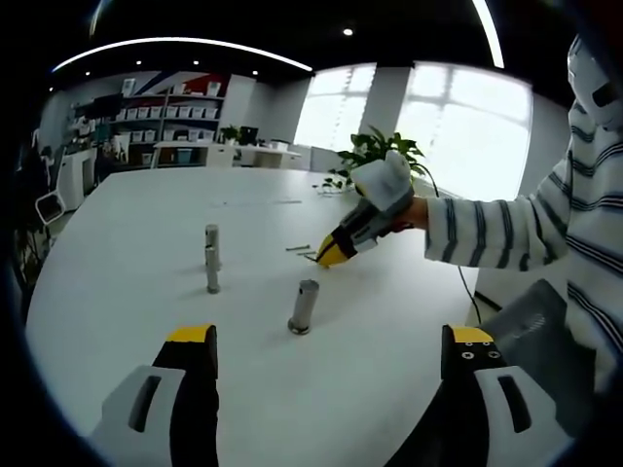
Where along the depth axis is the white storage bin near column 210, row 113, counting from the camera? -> Roughly 145.8 inches
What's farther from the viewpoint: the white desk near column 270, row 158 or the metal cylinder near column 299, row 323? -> The white desk
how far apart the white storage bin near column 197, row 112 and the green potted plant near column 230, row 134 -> Roughly 85.5 inches
